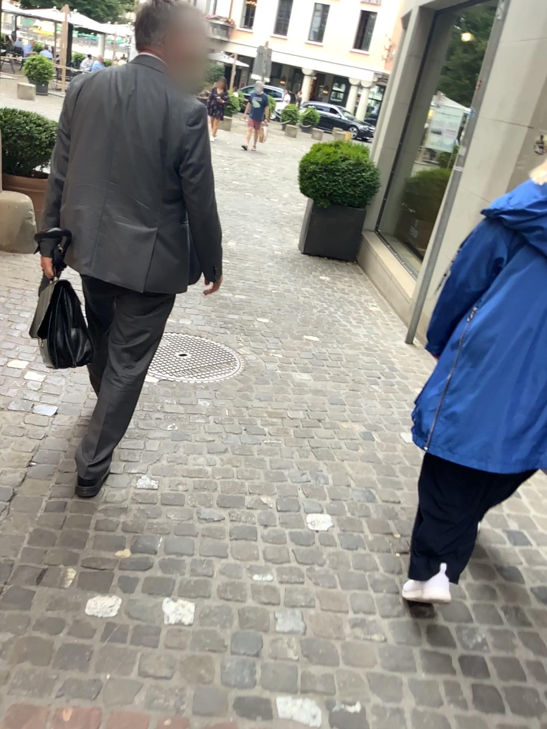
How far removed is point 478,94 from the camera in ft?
12.9

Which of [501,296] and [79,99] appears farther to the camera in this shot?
[79,99]

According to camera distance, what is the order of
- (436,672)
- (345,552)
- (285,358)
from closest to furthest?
(436,672) → (345,552) → (285,358)

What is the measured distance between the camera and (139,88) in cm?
185

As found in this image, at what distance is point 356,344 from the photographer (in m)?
4.15

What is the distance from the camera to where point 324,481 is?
2.50 meters

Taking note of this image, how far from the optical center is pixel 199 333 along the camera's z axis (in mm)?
3908

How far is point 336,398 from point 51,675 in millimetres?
2061

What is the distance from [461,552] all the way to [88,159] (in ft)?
5.46

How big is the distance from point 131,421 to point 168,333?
1.20 m

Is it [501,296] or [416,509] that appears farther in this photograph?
[416,509]

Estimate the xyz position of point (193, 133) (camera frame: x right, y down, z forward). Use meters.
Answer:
(-0.25, -0.70, 1.91)

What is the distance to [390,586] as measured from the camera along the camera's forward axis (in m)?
1.98

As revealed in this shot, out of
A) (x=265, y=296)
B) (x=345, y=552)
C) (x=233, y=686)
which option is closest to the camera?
(x=233, y=686)

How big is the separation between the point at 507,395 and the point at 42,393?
2058mm

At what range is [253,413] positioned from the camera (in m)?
2.97

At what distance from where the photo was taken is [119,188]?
191cm

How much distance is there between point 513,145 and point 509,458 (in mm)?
2521

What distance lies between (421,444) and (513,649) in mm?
673

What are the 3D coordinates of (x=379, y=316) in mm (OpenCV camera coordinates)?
(857, -326, 4867)

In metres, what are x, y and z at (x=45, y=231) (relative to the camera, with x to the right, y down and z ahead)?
(-0.76, -0.42, 2.03)

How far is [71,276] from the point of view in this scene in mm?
2037

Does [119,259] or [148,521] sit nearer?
[119,259]
